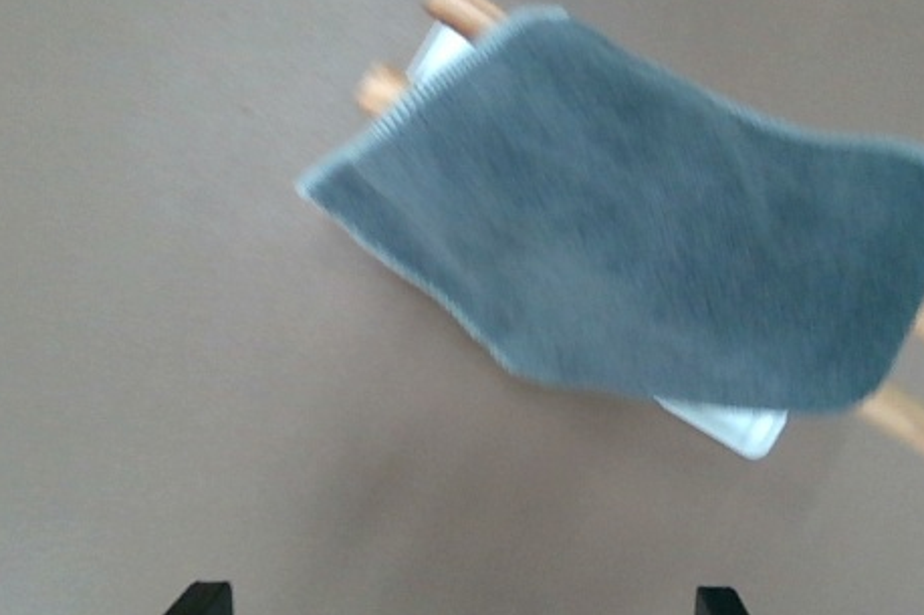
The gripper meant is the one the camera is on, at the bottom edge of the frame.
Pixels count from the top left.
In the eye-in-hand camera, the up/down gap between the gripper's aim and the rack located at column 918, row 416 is 1.3 cm up.
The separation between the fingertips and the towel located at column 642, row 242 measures 12.6 cm.
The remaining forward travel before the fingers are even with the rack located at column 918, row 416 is 10.9 cm.
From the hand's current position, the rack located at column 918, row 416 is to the right.
